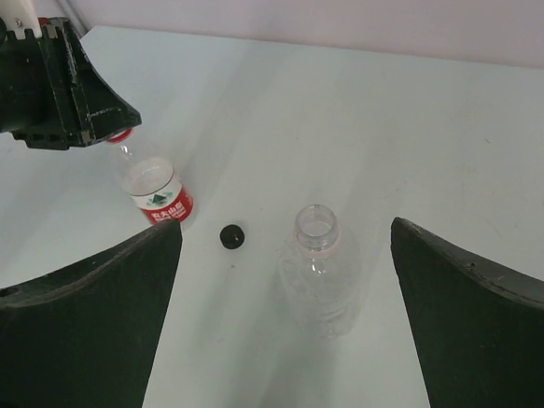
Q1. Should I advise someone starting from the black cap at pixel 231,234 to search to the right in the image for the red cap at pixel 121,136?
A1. No.

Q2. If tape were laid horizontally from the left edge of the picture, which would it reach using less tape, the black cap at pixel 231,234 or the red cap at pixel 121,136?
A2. The red cap.

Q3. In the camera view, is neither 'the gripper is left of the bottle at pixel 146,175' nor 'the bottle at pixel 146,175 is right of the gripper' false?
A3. No.

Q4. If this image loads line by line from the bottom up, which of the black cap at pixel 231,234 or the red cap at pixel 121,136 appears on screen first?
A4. The black cap.

